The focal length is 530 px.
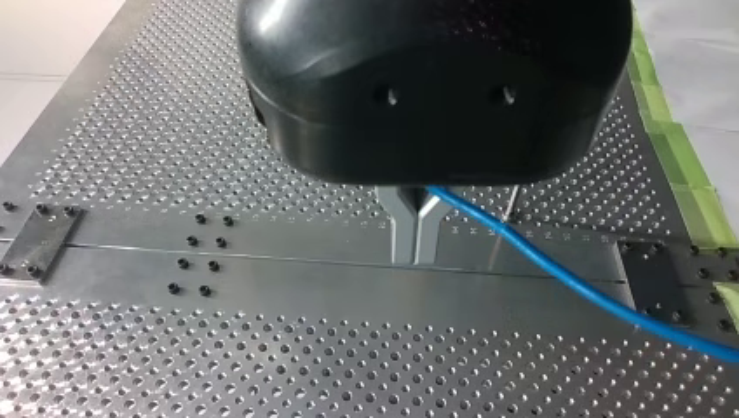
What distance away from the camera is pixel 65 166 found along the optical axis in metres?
0.63

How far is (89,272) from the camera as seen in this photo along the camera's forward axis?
528 millimetres

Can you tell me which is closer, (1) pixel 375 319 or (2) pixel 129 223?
(1) pixel 375 319

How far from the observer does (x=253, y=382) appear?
0.46m

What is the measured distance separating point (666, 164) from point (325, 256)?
17.11 inches

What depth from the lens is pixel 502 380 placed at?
1.524 feet

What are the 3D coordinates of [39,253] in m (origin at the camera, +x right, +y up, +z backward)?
(-0.340, -0.028, -0.538)

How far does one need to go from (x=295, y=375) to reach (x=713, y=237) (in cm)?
46.6

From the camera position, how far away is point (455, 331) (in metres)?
0.49

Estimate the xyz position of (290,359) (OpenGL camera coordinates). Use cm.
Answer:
(-7.6, -12.0, -47.3)

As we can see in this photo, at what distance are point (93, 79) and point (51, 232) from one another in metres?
0.28

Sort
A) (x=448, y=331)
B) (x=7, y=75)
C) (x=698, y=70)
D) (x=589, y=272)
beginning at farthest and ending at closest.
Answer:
(x=698, y=70)
(x=7, y=75)
(x=589, y=272)
(x=448, y=331)

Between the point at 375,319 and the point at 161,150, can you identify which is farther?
the point at 161,150

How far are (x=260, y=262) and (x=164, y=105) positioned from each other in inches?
11.91

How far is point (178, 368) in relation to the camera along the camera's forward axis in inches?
18.33

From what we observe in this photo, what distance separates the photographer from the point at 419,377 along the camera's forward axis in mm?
467

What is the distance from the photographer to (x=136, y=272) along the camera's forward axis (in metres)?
0.53

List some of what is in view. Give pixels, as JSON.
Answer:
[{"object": "blue cable", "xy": [565, 281]}]
